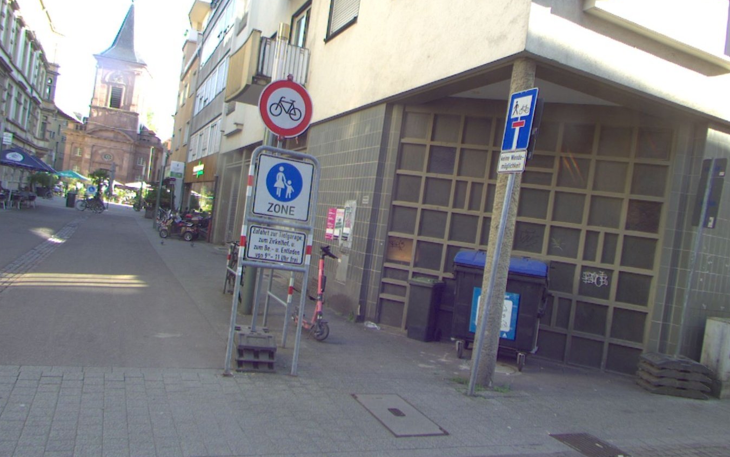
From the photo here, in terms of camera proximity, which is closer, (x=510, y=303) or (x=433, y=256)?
(x=510, y=303)

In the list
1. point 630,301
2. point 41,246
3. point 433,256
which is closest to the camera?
point 630,301

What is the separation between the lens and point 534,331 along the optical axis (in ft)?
23.1

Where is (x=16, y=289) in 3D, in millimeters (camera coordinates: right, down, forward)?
(-5205, 881, 7804)

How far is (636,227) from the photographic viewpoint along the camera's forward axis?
7.75m

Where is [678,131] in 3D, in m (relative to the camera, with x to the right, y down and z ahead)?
(4.39, -1.31, 7.60)

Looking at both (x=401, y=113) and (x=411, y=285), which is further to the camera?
(x=401, y=113)

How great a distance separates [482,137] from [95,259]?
959 cm

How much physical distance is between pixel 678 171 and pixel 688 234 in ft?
2.81

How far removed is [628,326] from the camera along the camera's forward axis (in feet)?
25.4

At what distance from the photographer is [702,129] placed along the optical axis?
7466 mm

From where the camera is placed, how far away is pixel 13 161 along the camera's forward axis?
2557 centimetres

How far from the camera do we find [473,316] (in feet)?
24.0

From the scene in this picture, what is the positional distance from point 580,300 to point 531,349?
4.50ft

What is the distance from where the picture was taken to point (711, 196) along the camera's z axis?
6.99m

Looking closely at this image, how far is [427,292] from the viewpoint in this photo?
8.15 m

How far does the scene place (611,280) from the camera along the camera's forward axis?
7828 mm

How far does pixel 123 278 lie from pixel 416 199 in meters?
5.96

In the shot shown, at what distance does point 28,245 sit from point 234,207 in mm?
8704

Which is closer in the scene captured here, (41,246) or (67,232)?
(41,246)

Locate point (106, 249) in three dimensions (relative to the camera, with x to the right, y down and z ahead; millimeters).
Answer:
(-7668, 601, 15594)

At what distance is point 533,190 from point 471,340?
2460mm

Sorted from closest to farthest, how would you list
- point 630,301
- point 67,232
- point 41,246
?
1. point 630,301
2. point 41,246
3. point 67,232
